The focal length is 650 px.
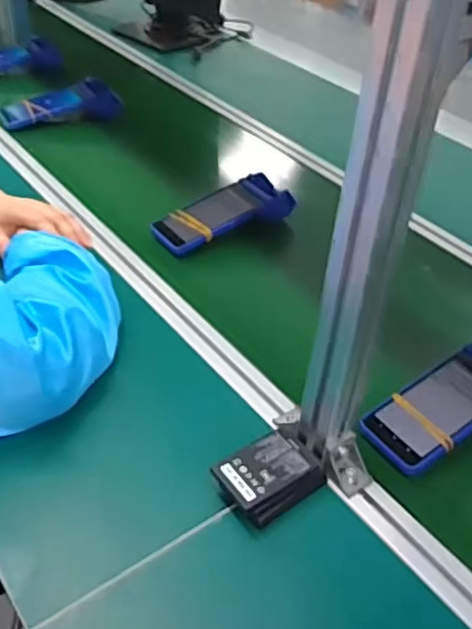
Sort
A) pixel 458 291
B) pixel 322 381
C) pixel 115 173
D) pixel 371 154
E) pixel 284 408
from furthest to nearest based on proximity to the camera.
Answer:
pixel 115 173 > pixel 458 291 > pixel 284 408 > pixel 322 381 > pixel 371 154

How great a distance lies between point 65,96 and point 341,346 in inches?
36.04

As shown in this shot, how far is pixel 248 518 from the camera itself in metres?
0.60

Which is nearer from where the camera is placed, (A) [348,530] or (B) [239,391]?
(A) [348,530]

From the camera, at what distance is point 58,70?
4.783 ft

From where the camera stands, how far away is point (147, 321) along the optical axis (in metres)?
0.81

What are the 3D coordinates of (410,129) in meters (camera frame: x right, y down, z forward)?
(0.116, -0.123, 0.437)

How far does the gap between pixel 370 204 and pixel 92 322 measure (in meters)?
0.35

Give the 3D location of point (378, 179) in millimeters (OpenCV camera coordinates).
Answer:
(100, -94, 459)

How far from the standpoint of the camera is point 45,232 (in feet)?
2.72

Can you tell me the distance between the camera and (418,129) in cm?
44.6

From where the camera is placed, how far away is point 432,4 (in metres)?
0.39

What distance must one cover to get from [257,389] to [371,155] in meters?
0.35

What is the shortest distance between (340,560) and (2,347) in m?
0.37

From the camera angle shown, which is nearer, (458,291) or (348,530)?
(348,530)

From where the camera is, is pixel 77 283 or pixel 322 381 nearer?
pixel 322 381

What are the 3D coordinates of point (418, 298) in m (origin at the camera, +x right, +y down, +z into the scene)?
(0.270, -0.024, 0.968)

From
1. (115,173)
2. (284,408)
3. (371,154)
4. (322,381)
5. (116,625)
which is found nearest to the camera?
(371,154)

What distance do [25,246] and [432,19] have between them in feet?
1.79

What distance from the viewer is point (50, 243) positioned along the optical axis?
799 millimetres

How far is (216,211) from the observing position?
0.99m

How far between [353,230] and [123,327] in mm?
386

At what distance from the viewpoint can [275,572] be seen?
57.3cm
